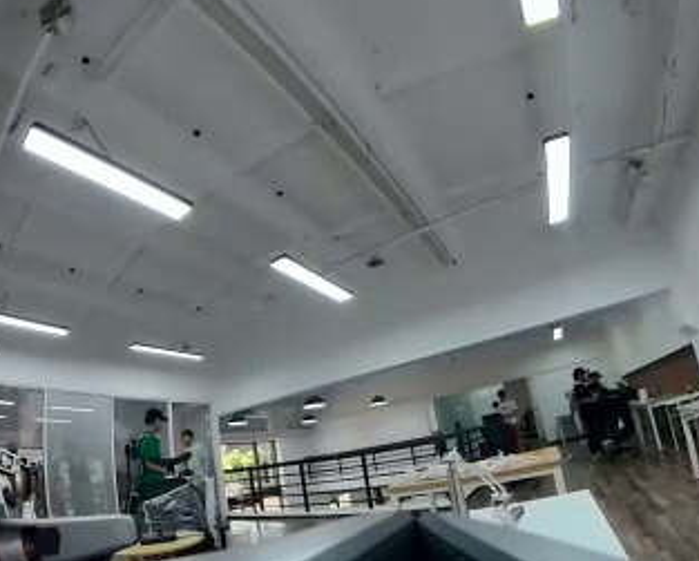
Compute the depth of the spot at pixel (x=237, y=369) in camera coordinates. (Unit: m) 6.33 m.
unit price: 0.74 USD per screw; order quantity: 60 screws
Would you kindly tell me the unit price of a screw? The unit price is 0.74 USD per screw.
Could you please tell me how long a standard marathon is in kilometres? A standard marathon is 42.195 kilometres long.
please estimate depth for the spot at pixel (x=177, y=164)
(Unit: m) 3.10 m.
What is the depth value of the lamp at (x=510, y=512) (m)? 0.49 m.
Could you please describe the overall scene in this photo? The photo shows a spacious indoor room seen at a tilt, with a high pale ceiling and bright rectangular light fixtures. Several people are in the background, and there are tables, a dark railing and glass panels. The wooden-looking floor is visible on the right, and dark grey parts sit close to the camera at the bottom.
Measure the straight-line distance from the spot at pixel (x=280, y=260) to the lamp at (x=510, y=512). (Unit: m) 2.96 m.
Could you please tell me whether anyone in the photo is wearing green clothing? Yes, a person on the left is wearing green.
